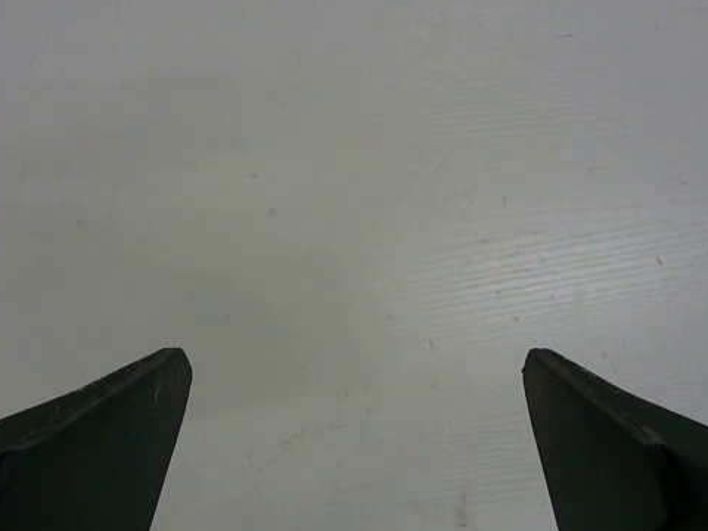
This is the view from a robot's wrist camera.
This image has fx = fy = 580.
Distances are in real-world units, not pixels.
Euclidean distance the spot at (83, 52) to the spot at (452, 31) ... 21.2 cm
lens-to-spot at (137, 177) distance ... 31.6 cm
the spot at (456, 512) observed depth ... 27.5 cm
